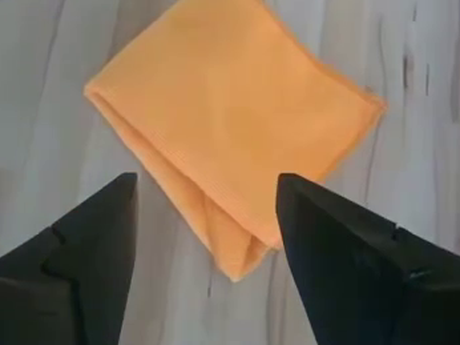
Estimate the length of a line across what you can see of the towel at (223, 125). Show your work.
True size ≈ 16.7 cm
Endpoints: (163, 186), (302, 47)
Apparent size = √((302 - 163)² + (186 - 47)²) = 197 px
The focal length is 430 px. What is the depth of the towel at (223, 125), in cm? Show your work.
Distance = focal length × true size / apparent size = 430 × 16.7 / 197 = 36.5 cm
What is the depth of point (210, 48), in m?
0.358
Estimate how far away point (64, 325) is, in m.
0.054
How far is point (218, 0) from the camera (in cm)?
36.8
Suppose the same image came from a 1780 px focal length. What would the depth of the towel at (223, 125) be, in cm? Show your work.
Distance = focal length × true size / apparent size = 1780 × 16.7 / 197 = 150.9 cm
